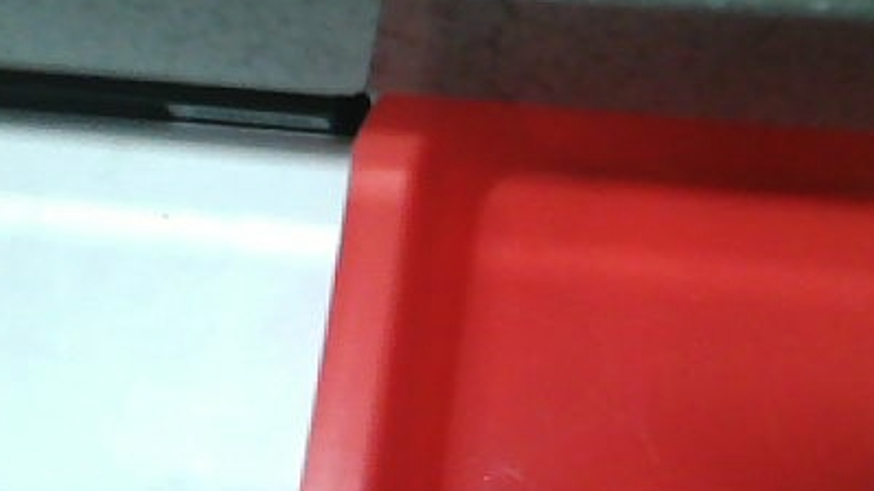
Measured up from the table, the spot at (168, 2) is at 8 cm.
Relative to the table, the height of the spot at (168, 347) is 0 cm.
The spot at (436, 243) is 2 cm above the table.
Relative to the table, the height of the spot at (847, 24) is 9 cm.
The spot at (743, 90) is 6 cm above the table.
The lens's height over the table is 23 cm.
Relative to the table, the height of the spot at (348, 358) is 3 cm.
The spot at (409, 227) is 3 cm above the table.
